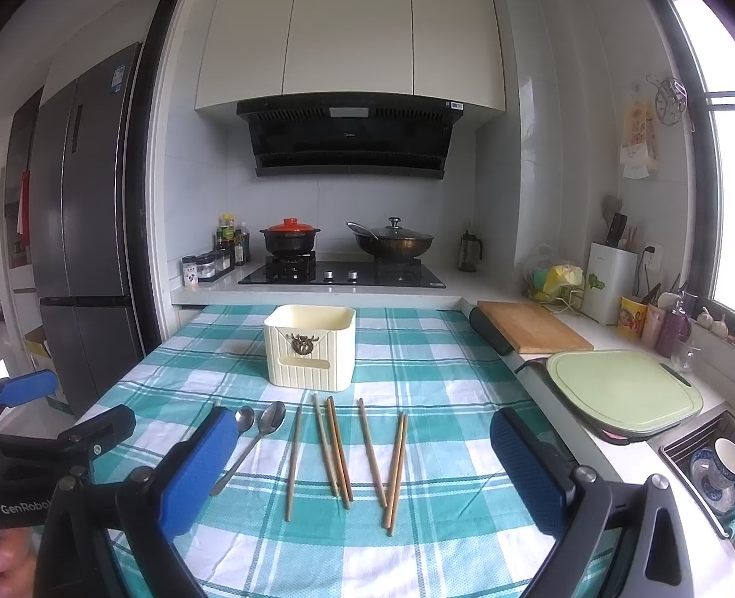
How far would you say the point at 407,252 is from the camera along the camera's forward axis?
1153mm

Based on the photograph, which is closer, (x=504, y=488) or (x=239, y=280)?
(x=504, y=488)

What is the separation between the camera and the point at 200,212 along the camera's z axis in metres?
1.16

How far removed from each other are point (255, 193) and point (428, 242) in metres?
0.89

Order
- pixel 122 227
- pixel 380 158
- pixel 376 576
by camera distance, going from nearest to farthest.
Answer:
pixel 376 576, pixel 122 227, pixel 380 158

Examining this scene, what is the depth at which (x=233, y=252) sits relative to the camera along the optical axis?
1350 mm

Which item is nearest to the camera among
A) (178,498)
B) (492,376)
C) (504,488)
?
(178,498)

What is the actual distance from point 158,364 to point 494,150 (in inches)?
56.46

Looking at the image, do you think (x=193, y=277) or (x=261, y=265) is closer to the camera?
(x=193, y=277)

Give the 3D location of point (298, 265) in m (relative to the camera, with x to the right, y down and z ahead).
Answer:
(-0.276, -0.135, 1.207)

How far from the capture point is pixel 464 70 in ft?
3.06

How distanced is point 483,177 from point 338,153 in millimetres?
682

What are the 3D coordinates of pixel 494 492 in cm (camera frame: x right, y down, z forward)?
(16.9, 25.1, 32.0)

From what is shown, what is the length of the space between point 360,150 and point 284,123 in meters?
0.36

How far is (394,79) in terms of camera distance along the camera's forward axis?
37.35 inches

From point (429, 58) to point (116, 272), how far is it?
145.1cm

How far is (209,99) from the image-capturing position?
934 mm

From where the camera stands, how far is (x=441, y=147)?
1.24m

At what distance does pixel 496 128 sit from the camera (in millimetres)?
1101

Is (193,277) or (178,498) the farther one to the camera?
(193,277)

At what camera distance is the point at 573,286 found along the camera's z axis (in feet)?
2.71

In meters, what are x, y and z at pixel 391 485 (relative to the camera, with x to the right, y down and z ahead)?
(0.032, 0.238, 0.342)

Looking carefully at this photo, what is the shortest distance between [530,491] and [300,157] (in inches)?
56.85
